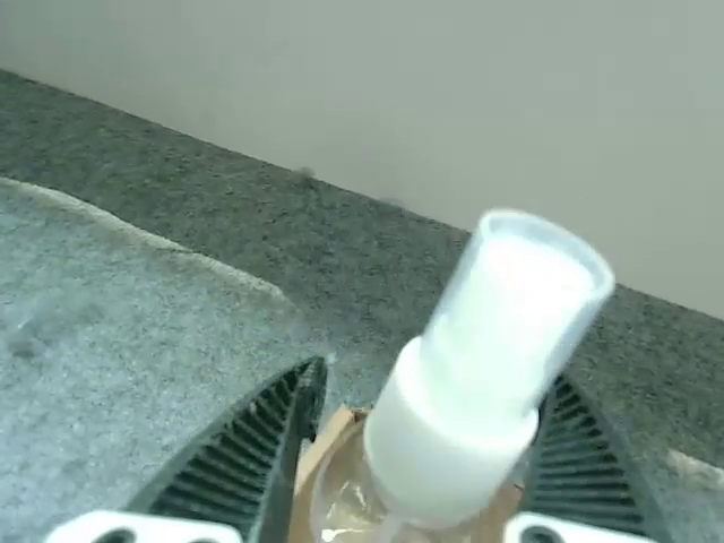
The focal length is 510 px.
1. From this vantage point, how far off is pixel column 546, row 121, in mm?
Around 250 millimeters.
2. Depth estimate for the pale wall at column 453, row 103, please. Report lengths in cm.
Estimated at 26.5 centimeters.
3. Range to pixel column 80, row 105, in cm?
It's roughly 37.4 centimeters from the lens.
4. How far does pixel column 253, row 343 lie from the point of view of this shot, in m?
Depth: 0.233 meters.
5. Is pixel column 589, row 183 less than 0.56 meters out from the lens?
Yes
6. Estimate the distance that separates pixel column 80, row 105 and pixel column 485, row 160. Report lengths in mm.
I'd say 298 millimeters.
